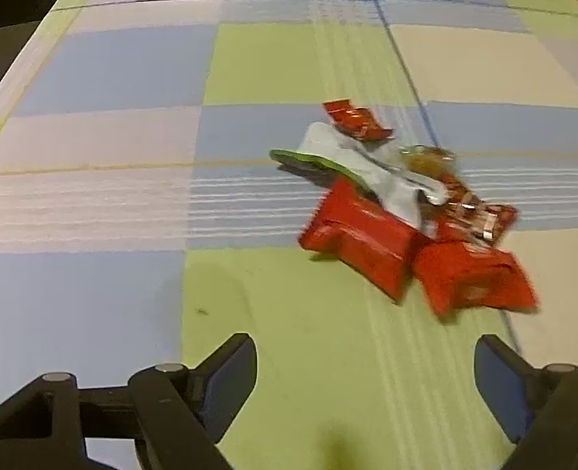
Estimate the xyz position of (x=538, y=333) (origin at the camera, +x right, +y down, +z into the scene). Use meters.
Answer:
(0.137, 0.056, 0.263)

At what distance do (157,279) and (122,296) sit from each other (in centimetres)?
2.3

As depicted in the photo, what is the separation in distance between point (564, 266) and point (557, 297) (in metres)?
0.027

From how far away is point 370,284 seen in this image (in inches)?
11.41

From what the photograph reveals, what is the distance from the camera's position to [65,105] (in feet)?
1.339

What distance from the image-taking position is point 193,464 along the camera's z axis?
0.230 feet

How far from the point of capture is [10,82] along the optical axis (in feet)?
1.435

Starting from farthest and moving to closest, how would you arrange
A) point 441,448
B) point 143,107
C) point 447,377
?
1. point 143,107
2. point 447,377
3. point 441,448

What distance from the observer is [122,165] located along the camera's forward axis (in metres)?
0.357

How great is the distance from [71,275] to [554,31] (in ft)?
1.823

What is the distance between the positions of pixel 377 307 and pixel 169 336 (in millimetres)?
113

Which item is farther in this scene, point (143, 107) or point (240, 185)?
point (143, 107)

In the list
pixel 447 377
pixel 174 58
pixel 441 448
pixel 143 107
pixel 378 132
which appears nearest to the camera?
pixel 441 448

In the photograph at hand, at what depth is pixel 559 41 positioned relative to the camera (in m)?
0.501

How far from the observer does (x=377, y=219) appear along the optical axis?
28.6cm

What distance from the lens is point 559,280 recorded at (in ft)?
0.938

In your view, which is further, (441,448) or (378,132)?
(378,132)

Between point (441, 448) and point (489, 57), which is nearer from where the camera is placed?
point (441, 448)

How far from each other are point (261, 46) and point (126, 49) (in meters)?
0.134

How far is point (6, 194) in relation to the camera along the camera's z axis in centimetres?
33.8

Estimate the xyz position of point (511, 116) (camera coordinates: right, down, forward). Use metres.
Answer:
(0.185, -0.100, 0.401)

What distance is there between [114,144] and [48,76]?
145mm

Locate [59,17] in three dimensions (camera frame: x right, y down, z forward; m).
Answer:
(-0.274, -0.244, 0.524)
